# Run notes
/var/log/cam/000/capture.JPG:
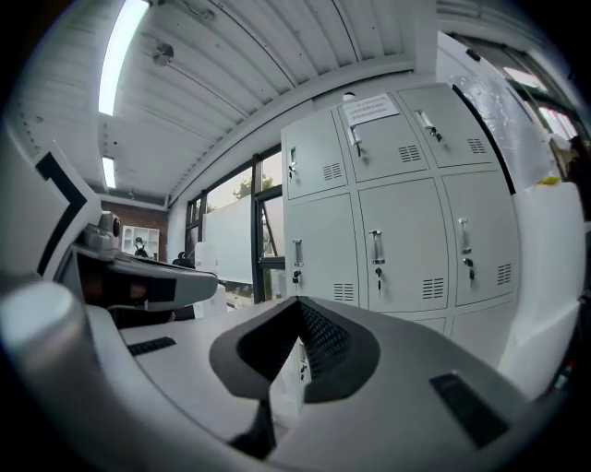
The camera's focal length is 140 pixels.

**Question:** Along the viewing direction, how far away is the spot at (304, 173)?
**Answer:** 22.7 inches

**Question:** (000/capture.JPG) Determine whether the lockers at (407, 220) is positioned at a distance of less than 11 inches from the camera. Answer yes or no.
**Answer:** no

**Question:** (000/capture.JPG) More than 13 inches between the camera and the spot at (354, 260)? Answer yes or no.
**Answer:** yes

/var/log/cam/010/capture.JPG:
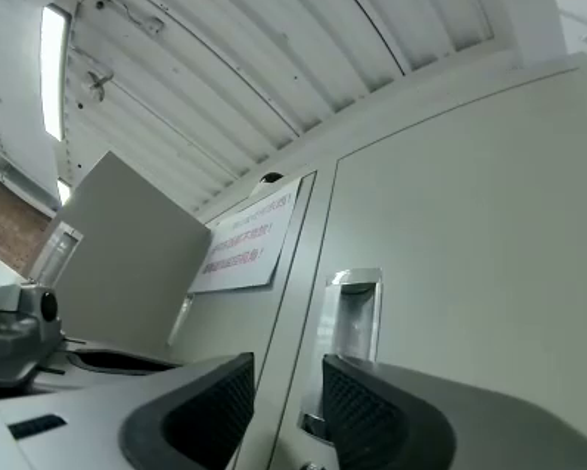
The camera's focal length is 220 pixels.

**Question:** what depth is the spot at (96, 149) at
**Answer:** 74.1 inches

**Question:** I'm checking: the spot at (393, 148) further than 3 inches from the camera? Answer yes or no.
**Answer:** yes

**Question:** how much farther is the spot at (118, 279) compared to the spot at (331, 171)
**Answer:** 1.8 inches

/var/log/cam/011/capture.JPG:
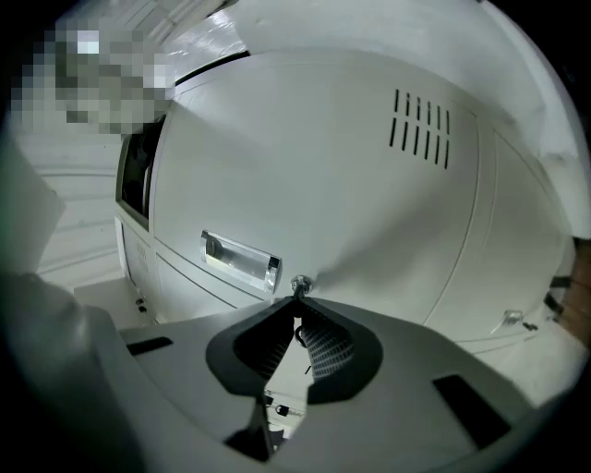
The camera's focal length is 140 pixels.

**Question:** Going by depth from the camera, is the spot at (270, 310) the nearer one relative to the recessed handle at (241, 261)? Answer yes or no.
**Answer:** yes

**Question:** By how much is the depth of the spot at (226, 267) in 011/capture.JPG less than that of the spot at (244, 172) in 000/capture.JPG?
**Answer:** 76.8 inches

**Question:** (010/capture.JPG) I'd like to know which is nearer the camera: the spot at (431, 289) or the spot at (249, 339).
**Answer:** the spot at (431, 289)

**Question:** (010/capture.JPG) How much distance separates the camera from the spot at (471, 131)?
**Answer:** 5.7 inches

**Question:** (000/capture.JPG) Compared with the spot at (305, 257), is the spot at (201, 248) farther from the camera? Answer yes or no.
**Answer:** yes

